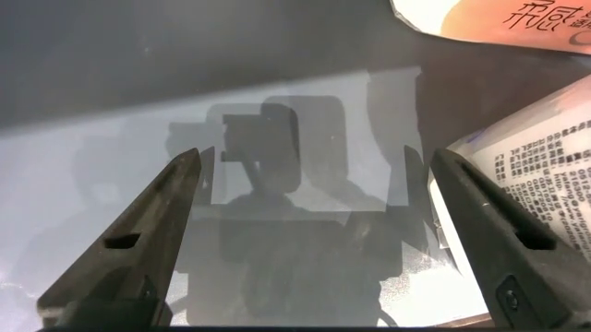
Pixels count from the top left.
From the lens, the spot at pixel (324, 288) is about 14 cm away.
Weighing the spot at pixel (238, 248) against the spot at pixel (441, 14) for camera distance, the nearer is the spot at pixel (238, 248).
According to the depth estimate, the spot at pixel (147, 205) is 9 cm from the camera.
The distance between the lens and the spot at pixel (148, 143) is 17 cm.
